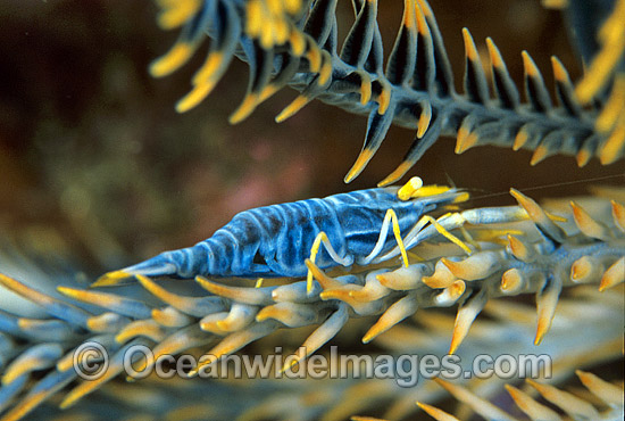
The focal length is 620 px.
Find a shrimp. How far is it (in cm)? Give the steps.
Location: (301, 236)
Opposite edges: (97, 283), (465, 198)
Apparent size = √((465 − 97)² + (283 − 198)²) = 378 px
True size ≈ 1.9 cm
Depth = focal length × true size ÷ apparent size = 620 × 1.9 ÷ 378 = 3.1 cm
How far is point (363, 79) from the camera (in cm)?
2.8
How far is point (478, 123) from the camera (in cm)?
3.2
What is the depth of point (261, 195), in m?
0.04
